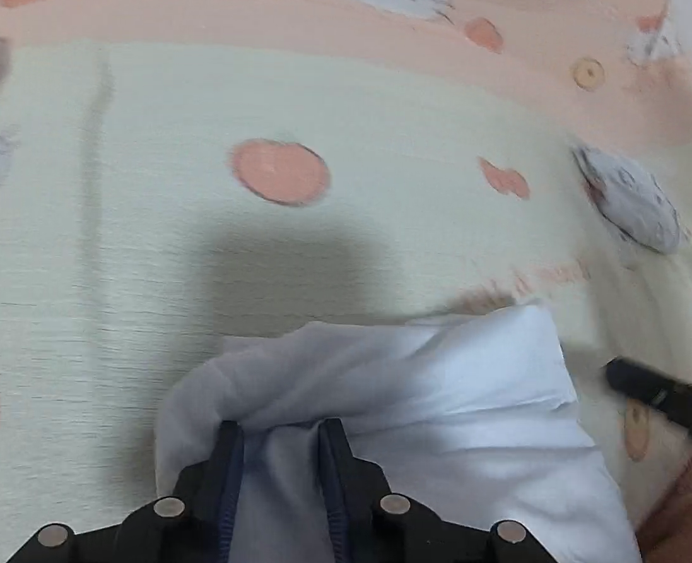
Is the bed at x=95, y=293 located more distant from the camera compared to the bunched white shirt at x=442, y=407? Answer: Nope
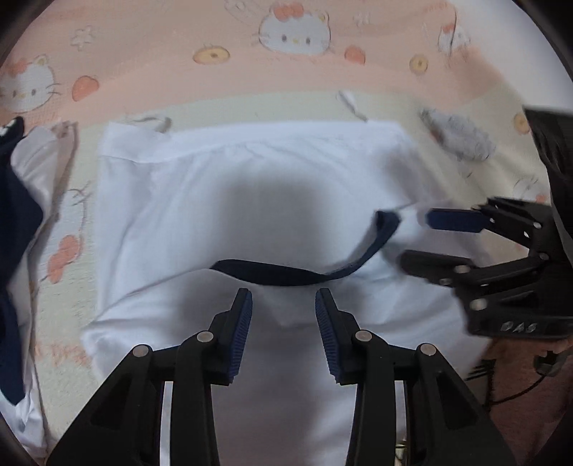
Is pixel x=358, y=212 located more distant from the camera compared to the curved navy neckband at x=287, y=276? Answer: Yep
